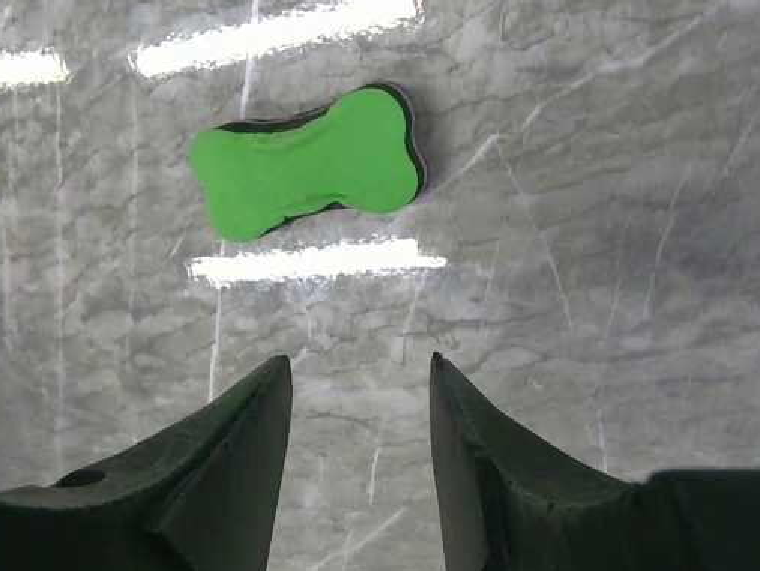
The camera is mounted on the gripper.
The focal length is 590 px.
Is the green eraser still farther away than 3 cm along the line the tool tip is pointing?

Yep.

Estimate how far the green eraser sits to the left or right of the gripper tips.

Left: 0.4 cm.

